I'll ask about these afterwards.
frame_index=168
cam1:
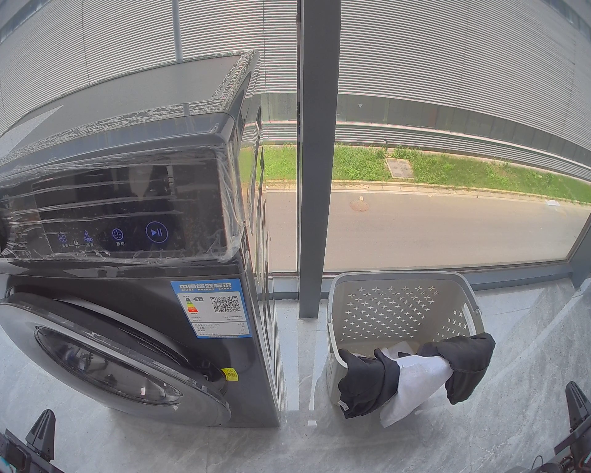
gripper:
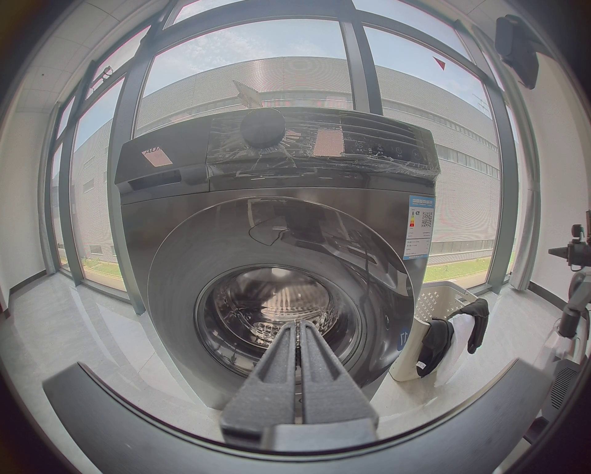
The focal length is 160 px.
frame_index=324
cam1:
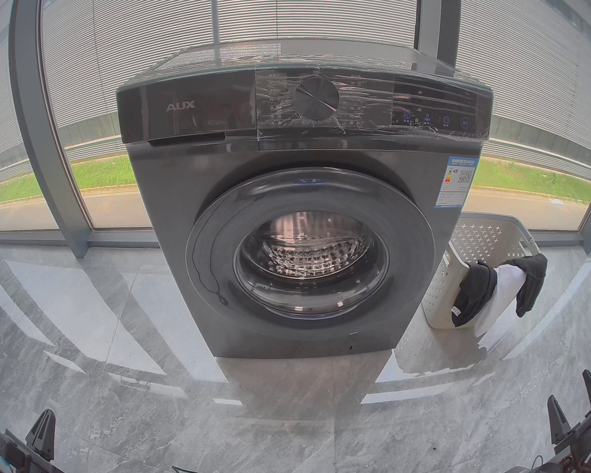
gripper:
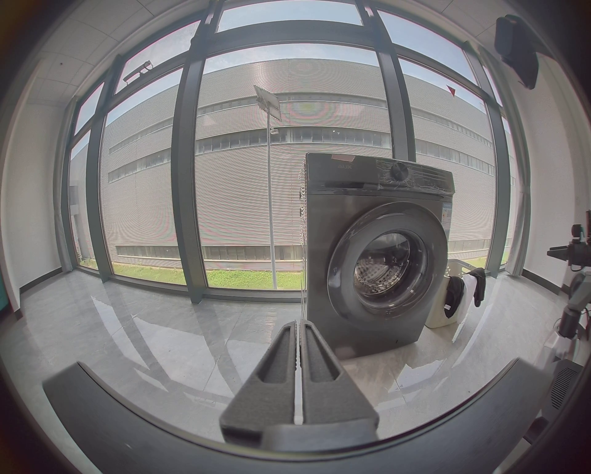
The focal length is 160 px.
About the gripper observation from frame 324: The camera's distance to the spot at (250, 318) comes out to 92.2 cm.
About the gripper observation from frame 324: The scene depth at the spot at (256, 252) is 112.9 cm.
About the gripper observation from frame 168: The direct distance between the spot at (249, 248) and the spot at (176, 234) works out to 10.2 cm.
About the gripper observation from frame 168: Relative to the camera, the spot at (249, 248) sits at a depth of 19.8 cm.
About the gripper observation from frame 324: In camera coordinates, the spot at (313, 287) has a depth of 50.8 cm.
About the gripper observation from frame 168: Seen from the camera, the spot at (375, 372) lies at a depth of 23.2 cm.
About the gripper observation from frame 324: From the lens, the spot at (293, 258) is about 109.4 cm away.
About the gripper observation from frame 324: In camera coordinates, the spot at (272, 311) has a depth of 99.5 cm.
